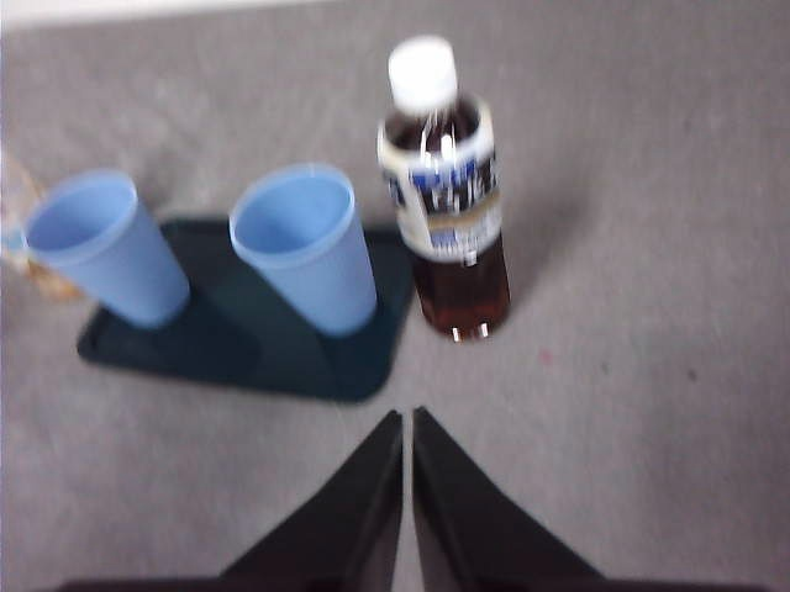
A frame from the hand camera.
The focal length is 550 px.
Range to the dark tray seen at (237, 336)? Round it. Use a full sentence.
Measured from the camera, the dark tray is 17 in away.
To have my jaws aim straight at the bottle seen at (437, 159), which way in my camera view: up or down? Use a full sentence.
For the fingers to point right at the bottle seen at (437, 159), the wrist-cam view says move up.
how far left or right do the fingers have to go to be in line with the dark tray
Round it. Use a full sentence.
With respect to the gripper tips, the lateral displacement of the dark tray is 5 in to the left.
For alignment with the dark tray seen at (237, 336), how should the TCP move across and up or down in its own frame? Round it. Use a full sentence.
The gripper should go 5 in to the left and 5 in down.
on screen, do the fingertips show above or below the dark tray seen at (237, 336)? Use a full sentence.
The fingertips appear below the dark tray seen at (237, 336) in the picture.
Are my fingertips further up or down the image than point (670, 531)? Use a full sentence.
The fingertips are further up in the image.
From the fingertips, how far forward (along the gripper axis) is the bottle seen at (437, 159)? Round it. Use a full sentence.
The along-axis distance from the fingertips to the bottle seen at (437, 159) works out to 7 in.
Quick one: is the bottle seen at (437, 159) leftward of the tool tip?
No
